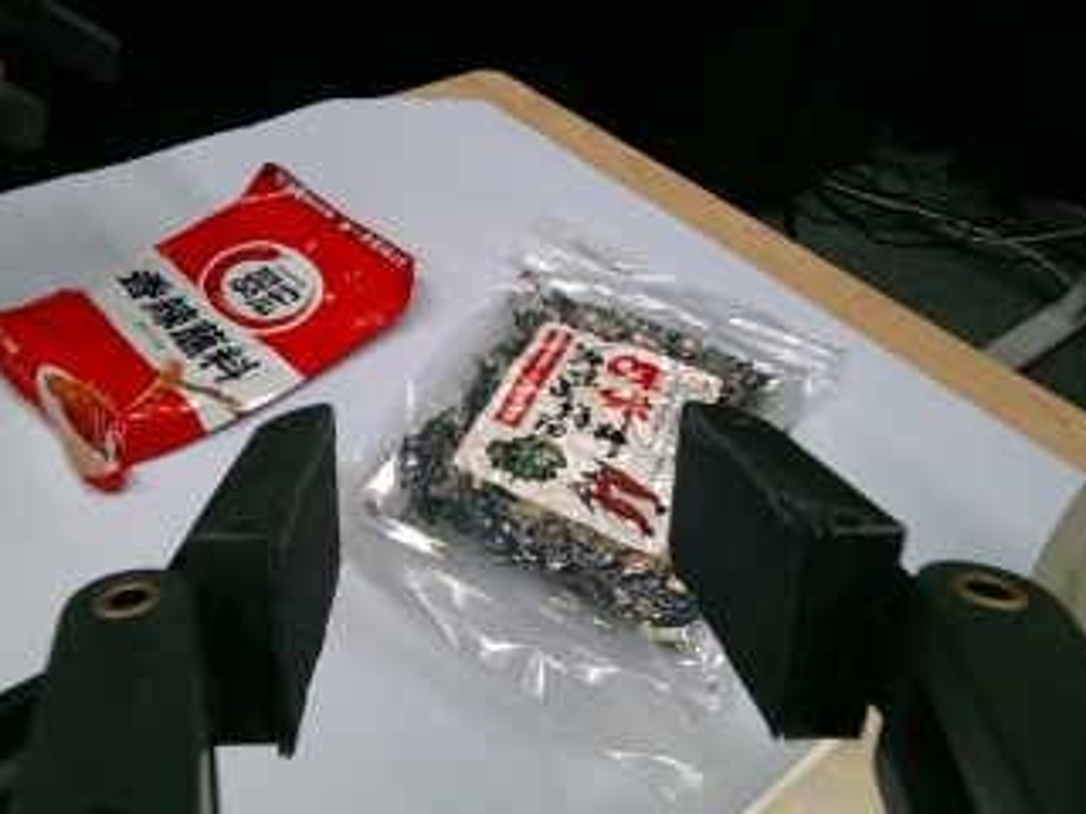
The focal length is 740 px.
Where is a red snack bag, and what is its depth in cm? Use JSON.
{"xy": [140, 357], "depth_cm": 38.3}
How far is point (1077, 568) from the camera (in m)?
0.235
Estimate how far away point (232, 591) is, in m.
0.070
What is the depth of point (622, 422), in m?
0.357
